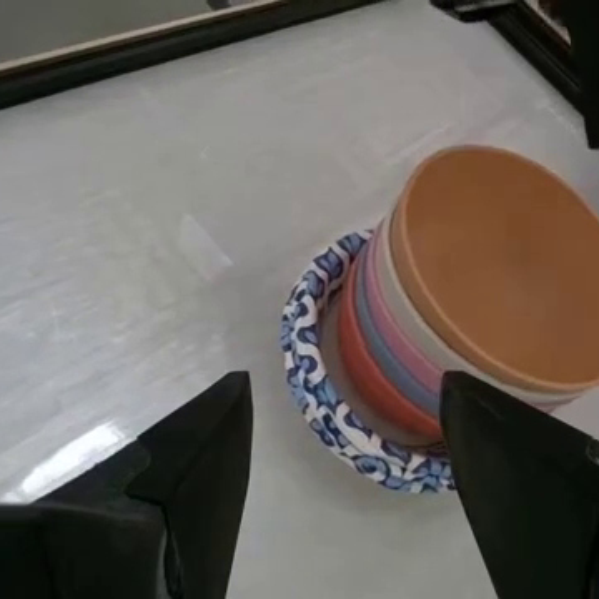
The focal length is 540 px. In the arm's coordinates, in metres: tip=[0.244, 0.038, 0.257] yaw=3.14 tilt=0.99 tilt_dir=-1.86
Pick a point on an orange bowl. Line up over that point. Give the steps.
Orange bowl: at (516, 267)
Spot straight below the gripper: (138, 563)
Error right in the picture ≈ 0.185 m
Error up in the picture ≈ 0.160 m
Picture right, in the arm's axes = (cos(yaw), sin(yaw)) = (cos(3.14), sin(3.14)) = (-1.000, 0.002)
Picture up, in the arm's axes = (-sin(yaw), cos(yaw)) = (-0.002, -1.000)
Move = error right · picture right + error up · picture up = 0.185 · (-1.000, 0.002) + 0.160 · (-0.002, -1.000) = (-0.185, -0.160) m
Target = tip + move = (0.244, 0.038) + (-0.185, -0.160) = (0.059, -0.122) m
Length of the move = √((-0.185)² + (-0.160)²) = 0.245 m
Lined up already (within 0.02 m)? 0.245 ≥ 0.02, so no
